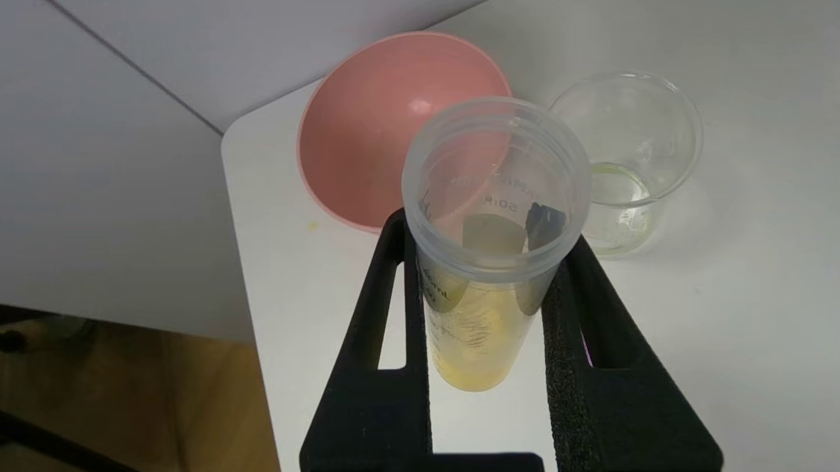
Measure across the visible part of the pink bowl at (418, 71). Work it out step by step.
Physical span ~ 14.6 cm
Edge pixels: (312, 195), (463, 39)
Span in pixels = sqrt((463 - 312)**2 + (195 - 39)**2) = 217 px
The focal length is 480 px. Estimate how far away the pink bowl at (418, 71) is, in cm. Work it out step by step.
Depth = focal length * physical span / span in pixels = 480 * 14.6 / 217 = 32.3 cm
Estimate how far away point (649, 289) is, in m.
0.324
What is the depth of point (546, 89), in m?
0.384
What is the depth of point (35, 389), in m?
1.330
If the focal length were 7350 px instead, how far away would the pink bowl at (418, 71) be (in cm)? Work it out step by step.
Depth = focal length * physical span / span in pixels = 7350 * 14.6 / 217 = 494.5 cm
